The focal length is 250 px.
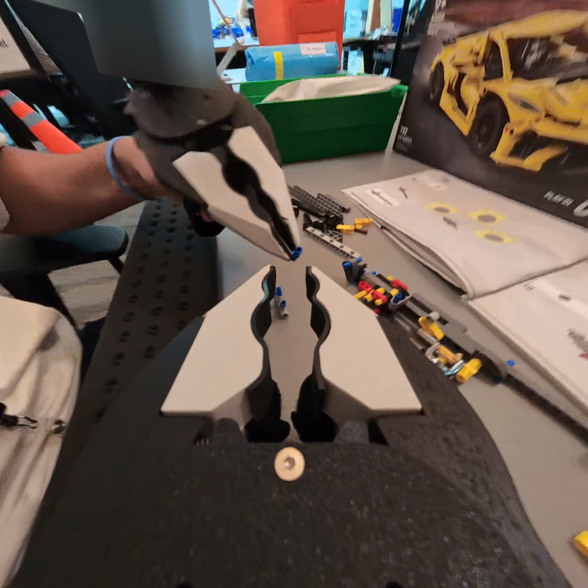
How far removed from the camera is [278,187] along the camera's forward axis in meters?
0.176

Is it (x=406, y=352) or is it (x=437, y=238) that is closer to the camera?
(x=406, y=352)

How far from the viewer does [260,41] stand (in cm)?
125.2

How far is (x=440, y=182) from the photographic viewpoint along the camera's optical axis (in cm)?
41.2

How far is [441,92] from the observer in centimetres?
39.8

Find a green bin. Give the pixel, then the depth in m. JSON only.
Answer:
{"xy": [327, 121], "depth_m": 0.442}

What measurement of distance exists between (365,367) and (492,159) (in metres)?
0.464

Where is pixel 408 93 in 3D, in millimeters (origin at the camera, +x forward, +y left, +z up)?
(446, -206, 362)

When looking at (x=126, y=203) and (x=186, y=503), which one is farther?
(x=126, y=203)

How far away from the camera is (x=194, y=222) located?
21.5 centimetres

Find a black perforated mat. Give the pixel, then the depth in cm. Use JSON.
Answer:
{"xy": [152, 286], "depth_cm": 24.5}

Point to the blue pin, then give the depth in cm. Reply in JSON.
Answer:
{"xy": [296, 253], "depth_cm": 17.0}

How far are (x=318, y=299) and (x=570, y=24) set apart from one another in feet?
1.458

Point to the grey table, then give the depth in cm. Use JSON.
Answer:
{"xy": [380, 250], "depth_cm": 30.3}

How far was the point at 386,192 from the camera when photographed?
0.395m

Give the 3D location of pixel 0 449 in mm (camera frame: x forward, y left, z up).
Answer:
(165, 196, -104)

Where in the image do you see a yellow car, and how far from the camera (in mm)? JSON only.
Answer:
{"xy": [509, 95], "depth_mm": 330}

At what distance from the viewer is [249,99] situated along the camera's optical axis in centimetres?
55.2

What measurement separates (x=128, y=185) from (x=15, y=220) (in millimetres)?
171

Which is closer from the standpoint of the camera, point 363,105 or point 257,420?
point 257,420

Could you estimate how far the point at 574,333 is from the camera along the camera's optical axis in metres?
0.210

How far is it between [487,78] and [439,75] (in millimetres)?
79
